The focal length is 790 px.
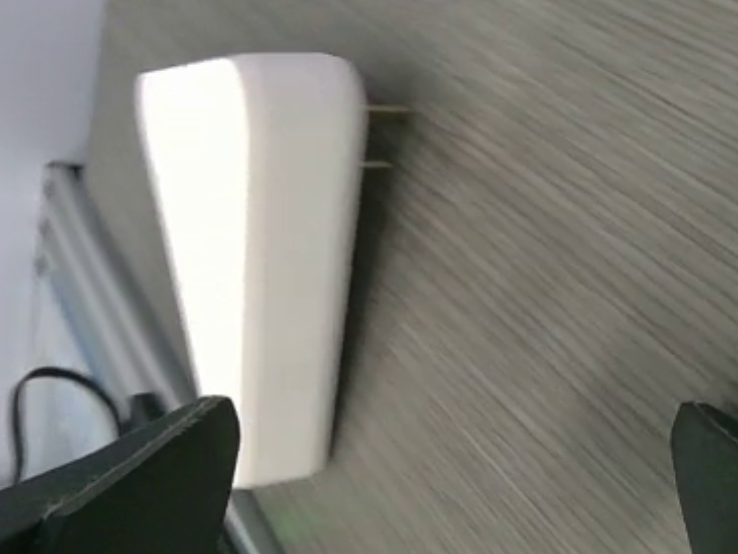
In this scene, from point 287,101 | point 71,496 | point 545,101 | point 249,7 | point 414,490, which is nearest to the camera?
point 71,496

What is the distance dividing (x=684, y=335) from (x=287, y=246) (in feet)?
0.346

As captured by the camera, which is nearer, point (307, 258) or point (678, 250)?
point (678, 250)

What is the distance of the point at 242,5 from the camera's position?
291 millimetres

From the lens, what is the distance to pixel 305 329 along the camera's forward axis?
22.2 cm

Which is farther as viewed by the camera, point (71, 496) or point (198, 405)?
point (198, 405)

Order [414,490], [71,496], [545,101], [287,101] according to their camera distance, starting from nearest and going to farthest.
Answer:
[71,496]
[545,101]
[287,101]
[414,490]

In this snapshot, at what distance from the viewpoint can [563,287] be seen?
0.166 meters

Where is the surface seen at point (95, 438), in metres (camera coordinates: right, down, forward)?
(-0.151, 0.090, 0.454)

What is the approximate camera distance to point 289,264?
0.211 meters

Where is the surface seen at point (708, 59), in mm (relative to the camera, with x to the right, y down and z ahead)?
(60, -39, 137)

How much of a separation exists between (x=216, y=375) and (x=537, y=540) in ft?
0.365

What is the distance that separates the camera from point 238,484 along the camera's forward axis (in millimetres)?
243

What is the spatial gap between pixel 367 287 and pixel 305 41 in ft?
0.271

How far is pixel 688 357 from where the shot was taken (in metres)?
0.141

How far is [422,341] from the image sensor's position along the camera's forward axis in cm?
20.9

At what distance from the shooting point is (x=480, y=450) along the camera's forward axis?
191 millimetres

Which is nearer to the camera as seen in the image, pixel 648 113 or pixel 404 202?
pixel 648 113

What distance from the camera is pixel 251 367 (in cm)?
22.3

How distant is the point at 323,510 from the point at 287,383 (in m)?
0.053

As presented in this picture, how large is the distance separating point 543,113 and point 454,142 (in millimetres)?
30

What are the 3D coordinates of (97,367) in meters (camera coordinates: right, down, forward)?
(-0.143, 0.049, 0.438)

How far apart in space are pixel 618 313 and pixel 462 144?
0.202 ft
